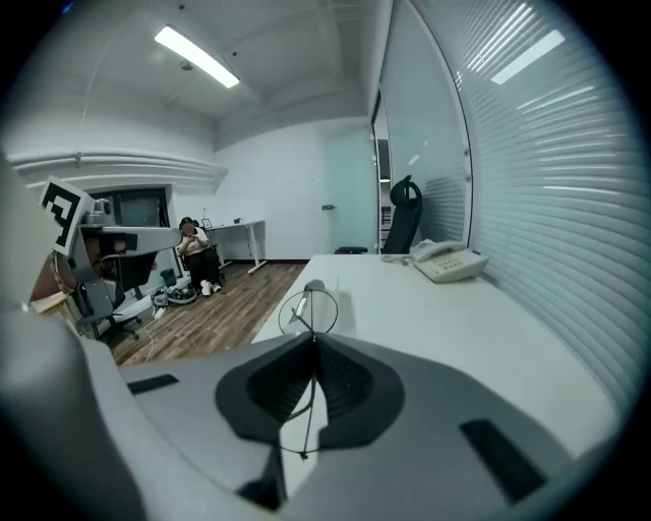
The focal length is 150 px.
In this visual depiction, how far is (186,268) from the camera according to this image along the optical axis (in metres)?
1.94

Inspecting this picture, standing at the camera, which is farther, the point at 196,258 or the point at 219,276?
the point at 219,276

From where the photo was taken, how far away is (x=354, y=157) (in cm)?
223.0

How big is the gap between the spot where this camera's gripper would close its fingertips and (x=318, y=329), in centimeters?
18.5

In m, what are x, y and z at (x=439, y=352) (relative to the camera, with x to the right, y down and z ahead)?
(0.188, 0.147, 0.184)

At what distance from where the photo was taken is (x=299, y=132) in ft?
7.38

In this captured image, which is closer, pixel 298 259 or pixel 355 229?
pixel 355 229

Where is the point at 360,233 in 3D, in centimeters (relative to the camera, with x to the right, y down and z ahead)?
(68.4, -43.9, 257.2)

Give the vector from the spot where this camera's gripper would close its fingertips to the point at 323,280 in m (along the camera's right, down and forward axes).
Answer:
(0.017, 0.013, 0.368)

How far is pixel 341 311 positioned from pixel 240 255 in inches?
135.50

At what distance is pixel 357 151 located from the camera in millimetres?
2192

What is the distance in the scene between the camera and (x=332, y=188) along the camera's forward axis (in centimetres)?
244.4

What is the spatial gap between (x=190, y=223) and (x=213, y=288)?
3.407 feet

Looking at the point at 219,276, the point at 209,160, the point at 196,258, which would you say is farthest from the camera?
the point at 209,160

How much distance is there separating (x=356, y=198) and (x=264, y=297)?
206.1 centimetres

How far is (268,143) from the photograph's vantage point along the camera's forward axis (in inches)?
93.69

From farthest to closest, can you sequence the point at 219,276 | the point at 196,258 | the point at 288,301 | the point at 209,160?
the point at 209,160 > the point at 219,276 > the point at 196,258 > the point at 288,301

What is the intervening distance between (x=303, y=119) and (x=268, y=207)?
1744 mm

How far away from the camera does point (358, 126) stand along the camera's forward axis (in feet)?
6.78

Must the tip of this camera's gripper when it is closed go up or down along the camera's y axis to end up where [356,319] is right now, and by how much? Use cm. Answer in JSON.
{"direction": "down", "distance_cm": 6.8}

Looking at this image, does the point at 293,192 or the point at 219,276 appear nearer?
the point at 219,276

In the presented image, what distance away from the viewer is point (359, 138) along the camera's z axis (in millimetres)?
2124

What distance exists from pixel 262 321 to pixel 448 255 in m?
1.57

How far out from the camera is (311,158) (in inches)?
92.45

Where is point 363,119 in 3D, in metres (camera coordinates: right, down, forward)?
(0.723, -2.354, 2.013)

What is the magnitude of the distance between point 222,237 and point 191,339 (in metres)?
2.59

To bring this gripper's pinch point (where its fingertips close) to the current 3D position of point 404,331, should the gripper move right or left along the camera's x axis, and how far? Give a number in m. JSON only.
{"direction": "right", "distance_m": 0.158}
